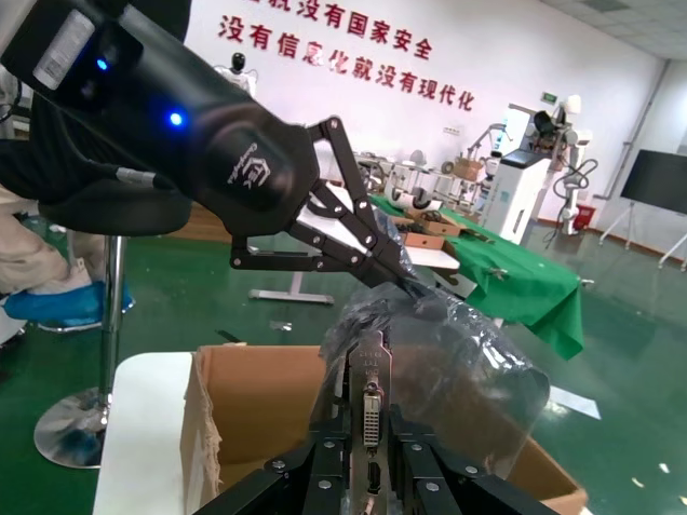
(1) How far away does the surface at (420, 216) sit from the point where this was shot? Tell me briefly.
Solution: The surface at (420, 216) is at a depth of 214 cm.
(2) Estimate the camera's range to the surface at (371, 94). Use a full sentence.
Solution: Judging by eye, the surface at (371, 94) is 665 cm from the camera.
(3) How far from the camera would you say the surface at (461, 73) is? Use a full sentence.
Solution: The surface at (461, 73) appears at a camera distance of 693 cm.
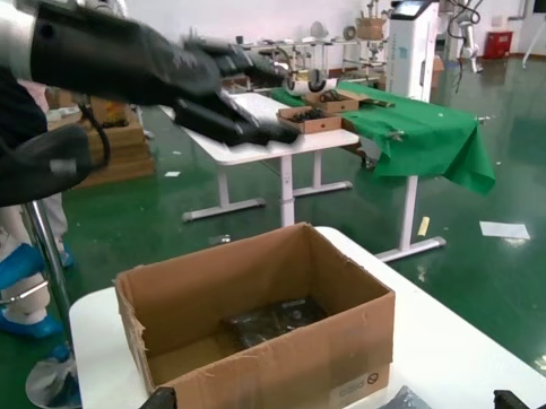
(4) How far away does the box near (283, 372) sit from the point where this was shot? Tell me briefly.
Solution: The box near (283, 372) is at a depth of 52 cm.
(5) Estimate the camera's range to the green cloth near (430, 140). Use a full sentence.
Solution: Judging by eye, the green cloth near (430, 140) is 189 cm from the camera.
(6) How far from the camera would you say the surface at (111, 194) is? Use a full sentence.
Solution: The surface at (111, 194) appears at a camera distance of 327 cm.
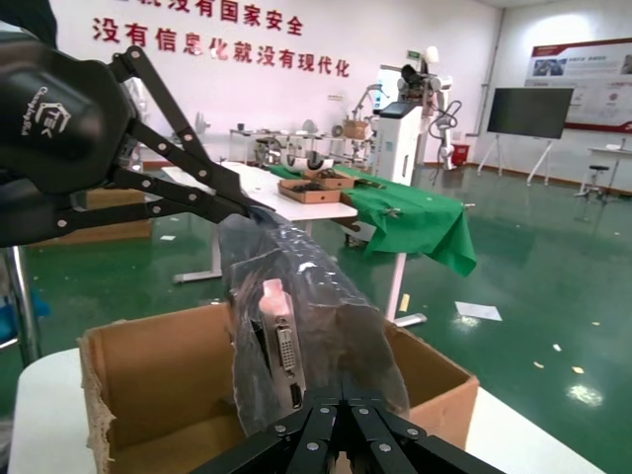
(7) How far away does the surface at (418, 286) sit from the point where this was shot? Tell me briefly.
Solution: The surface at (418, 286) is at a depth of 269 cm.
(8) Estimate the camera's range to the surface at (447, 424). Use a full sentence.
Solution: Judging by eye, the surface at (447, 424) is 35 cm from the camera.
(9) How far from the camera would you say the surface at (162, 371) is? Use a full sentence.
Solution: The surface at (162, 371) appears at a camera distance of 45 cm.
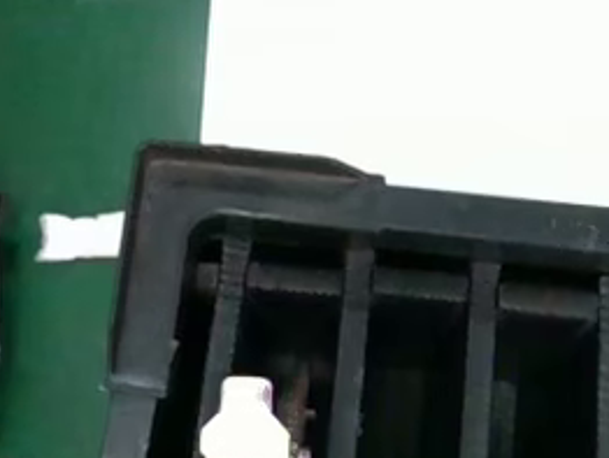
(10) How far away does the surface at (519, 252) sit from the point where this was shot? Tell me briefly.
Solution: The surface at (519, 252) is at a depth of 28 cm.
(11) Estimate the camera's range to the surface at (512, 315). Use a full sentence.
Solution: Judging by eye, the surface at (512, 315) is 30 cm from the camera.
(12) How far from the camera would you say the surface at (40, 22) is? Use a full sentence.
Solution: The surface at (40, 22) appears at a camera distance of 126 cm.
